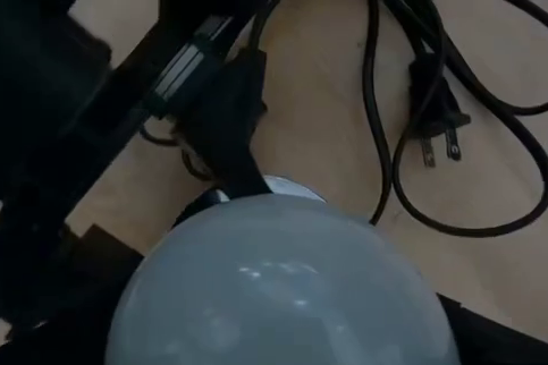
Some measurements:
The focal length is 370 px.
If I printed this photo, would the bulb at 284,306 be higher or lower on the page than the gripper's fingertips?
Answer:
lower
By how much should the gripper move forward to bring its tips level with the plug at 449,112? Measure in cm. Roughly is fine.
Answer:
9
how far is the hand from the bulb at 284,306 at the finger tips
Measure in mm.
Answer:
48
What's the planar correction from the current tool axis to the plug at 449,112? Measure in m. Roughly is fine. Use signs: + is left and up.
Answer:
[-0.10, 0.04]
